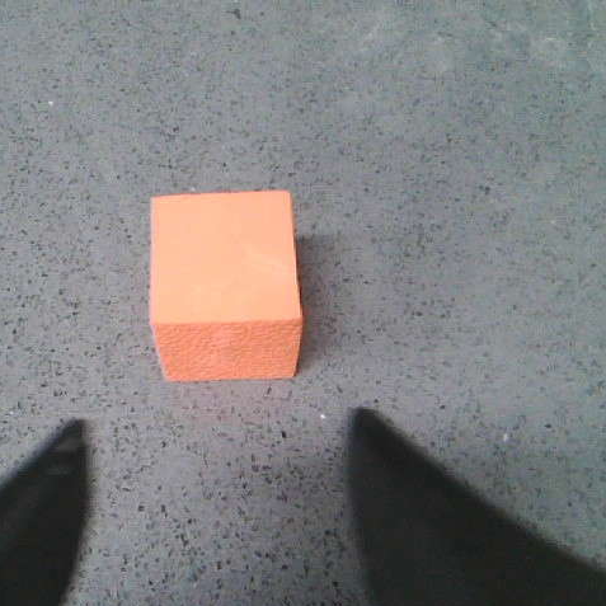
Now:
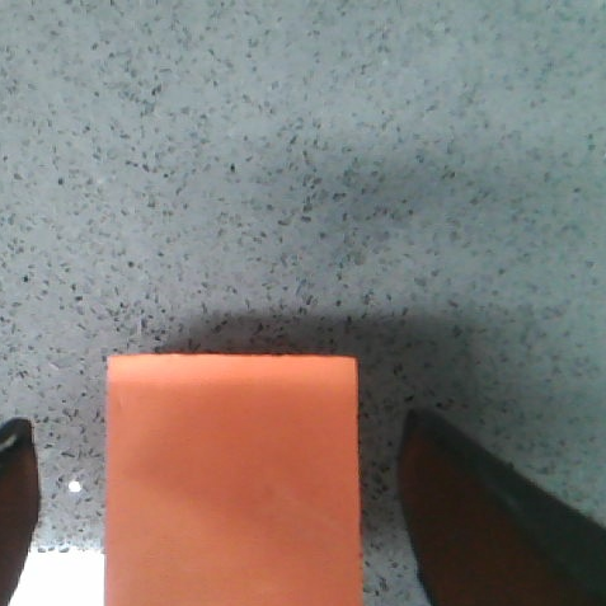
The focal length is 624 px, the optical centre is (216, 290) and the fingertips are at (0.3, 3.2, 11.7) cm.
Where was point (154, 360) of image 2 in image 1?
[176, 197]
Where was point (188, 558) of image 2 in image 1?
[198, 284]
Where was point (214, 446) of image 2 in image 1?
[211, 233]
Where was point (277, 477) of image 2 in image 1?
[247, 246]
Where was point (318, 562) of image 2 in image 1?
[272, 283]
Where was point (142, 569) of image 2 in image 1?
[172, 291]
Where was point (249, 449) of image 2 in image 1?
[231, 234]
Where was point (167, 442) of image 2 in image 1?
[184, 233]
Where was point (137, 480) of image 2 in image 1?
[168, 251]
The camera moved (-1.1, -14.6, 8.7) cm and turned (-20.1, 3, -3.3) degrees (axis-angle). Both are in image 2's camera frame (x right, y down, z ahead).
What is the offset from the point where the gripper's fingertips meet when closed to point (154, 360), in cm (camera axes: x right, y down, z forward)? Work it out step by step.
In image 1: (176, 197)
Lens distortion: small
Corrected for the turn = (176, 197) rotated by (20.1, -3, 3.3) degrees = (149, -55)
Disparity in y = -55 - 360 = -415 px
Pixels from centre = -55 - 290 = -345 px
Depth = (focal length * move down - pixels from centre * move ahead) / disparity = (624 * (-14.6) - (-345) * 8.7) / (-415) = (-9110.4 - (-3001.5)) / (-415) = -6108.9 / (-415) = 14.7 cm
Right of the camera = (x - centre x) * depth / focal length = (154 - 216) * 14.7 / 624 = -1.5 cm
Down from the camera = (y - centre y) * depth / focal length = (360 - 290) * 14.7 / 624 = 1.6 cm
From the fingertips = (right, down, depth) - fingertips = (-1.5, 1.6, 14.7) - (0.3, 3.2, 11.7) = (-1.8, -1.6, 3.0) cm
Between the fingers? no
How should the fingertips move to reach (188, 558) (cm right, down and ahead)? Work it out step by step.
In image 1: (198, 284)
Lens distortion: small
Corrected for the turn = (198, 284) rotated by (20.1, -3, 3.3) degrees = (170, 52)
Disparity in y = 52 - 558 = -506 px
Pixels from centre = 52 - 290 = -238 px
Depth = (focal length * move down - pixels from centre * move ahead) / disparity = (624 * (-14.6) - (-238) * 8.7) / (-506) = (-9110.4 - (-2070.6)) / (-506) = -7039.8 / (-506) = 13.9 cm
Right of the camera = (x - centre x) * depth / focal length = (188 - 216) * 13.9 / 624 = -0.6 cm
Down from the camera = (y - centre y) * depth / focal length = (558 - 290) * 13.9 / 624 = 6.0 cm
From the fingertips = (right, down, depth) - fingertips = (-0.6, 6.0, 13.9) - (0.3, 3.2, 11.7) = (-0.9, 2.8, 2.2) cm
Between the fingers? no
